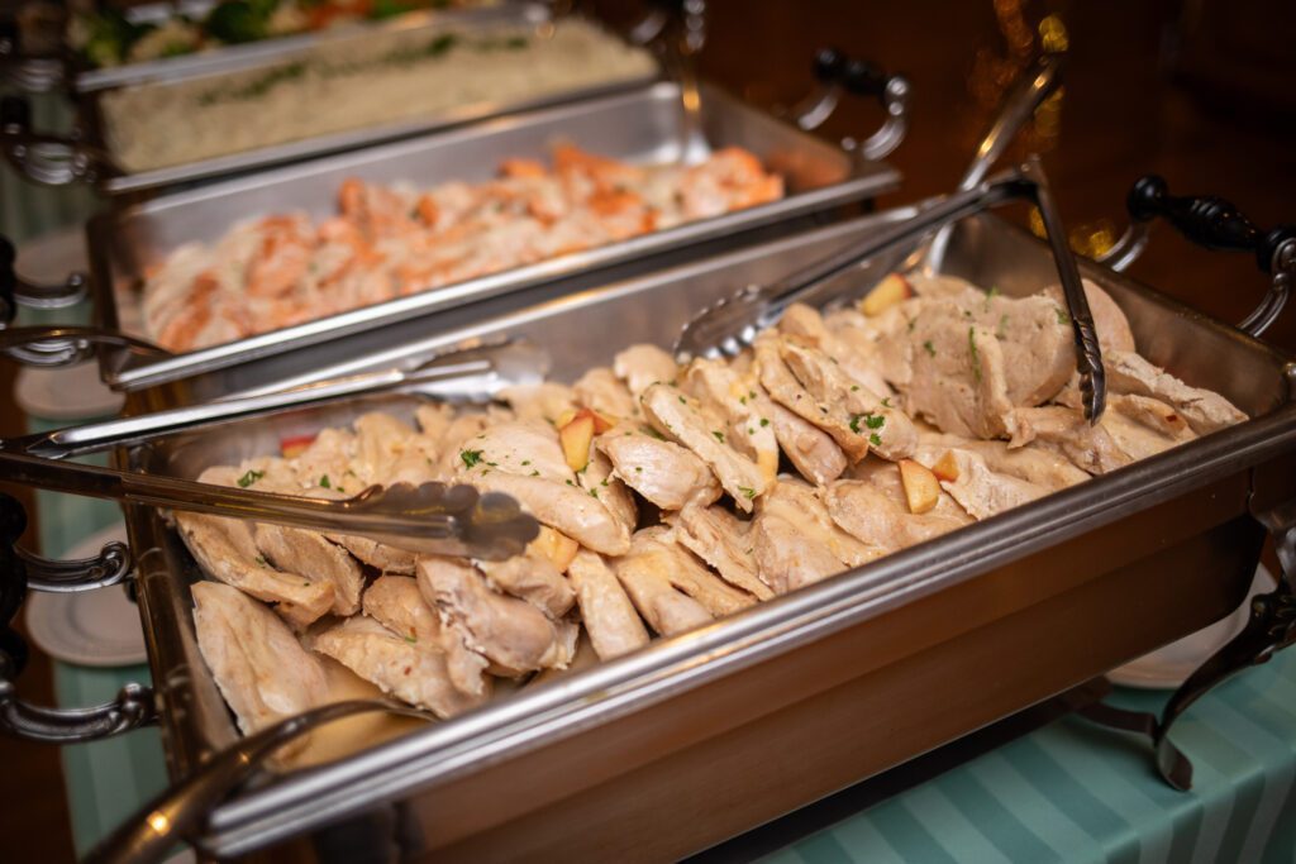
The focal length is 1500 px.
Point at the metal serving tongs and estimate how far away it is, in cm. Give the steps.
Location: (885, 258)
Edges: (684, 328), (1072, 258)
Apparent size = sqrt((1072 - 684)^2 + (328 - 258)^2) = 394 px
True size ≈ 21.1 cm
Depth = focal length * true size / apparent size = 1500 * 21.1 / 394 = 80.3 cm
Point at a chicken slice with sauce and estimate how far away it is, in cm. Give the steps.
Location: (395, 664)
Edges: (324, 630), (475, 706)
Apparent size = sqrt((475 - 324)^2 + (706 - 630)^2) = 169 px
True size ≈ 6.8 cm
Depth = focal length * true size / apparent size = 1500 * 6.8 / 169 = 60.4 cm
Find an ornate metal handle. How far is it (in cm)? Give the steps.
Location: (857, 85)
Edges: (814, 75), (908, 128)
Apparent size = sqrt((908 - 814)^2 + (128 - 75)^2) = 108 px
True size ≈ 6.8 cm
Depth = focal length * true size / apparent size = 1500 * 6.8 / 108 = 94.4 cm
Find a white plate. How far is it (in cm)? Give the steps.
Location: (1189, 648)
Edges: (1121, 686), (1275, 583)
Apparent size = sqrt((1275 - 1121)^2 + (686 - 583)^2) = 185 px
True size ≈ 8.8 cm
Depth = focal length * true size / apparent size = 1500 * 8.8 / 185 = 71.4 cm
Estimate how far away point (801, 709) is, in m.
0.588
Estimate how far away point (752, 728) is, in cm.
58.3
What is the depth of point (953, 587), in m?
0.583
